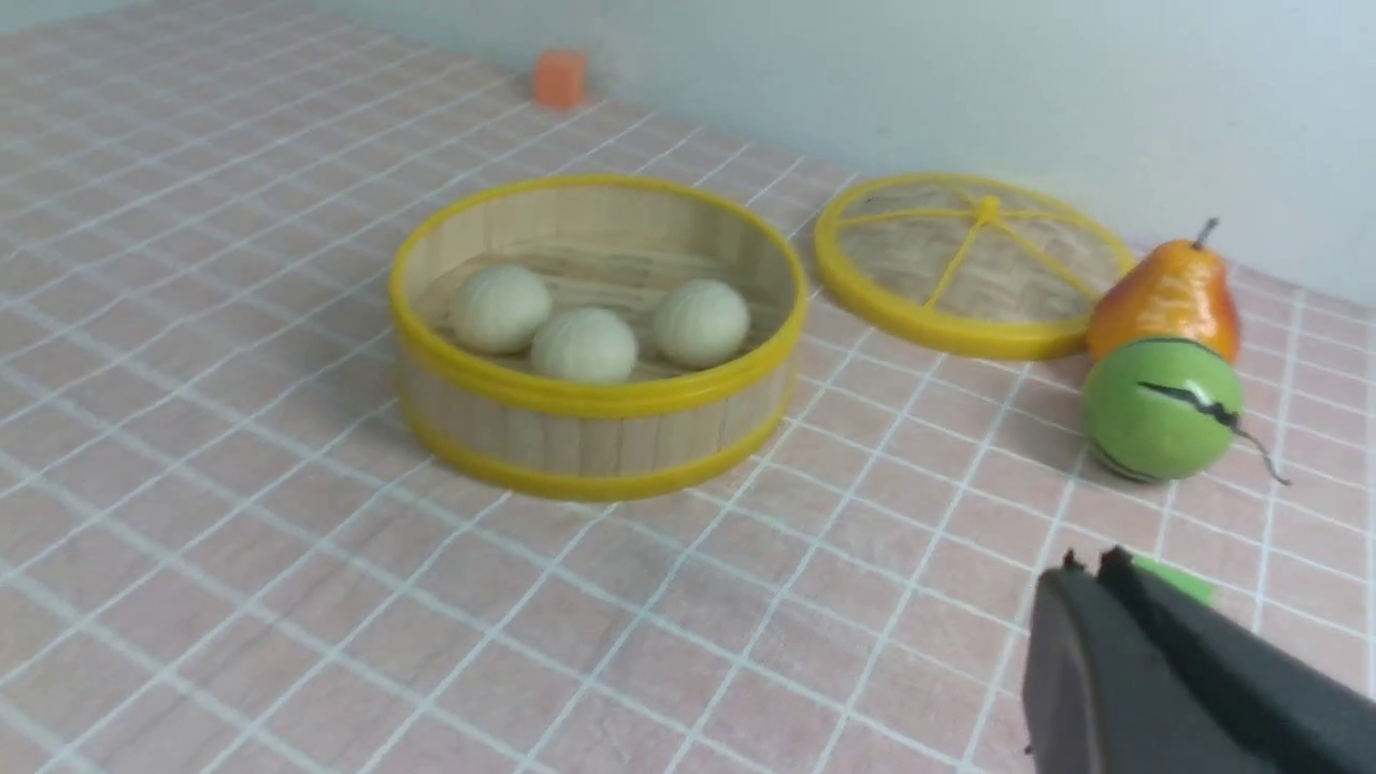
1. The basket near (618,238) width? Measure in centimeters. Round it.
19 cm
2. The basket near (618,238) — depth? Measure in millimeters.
600 mm
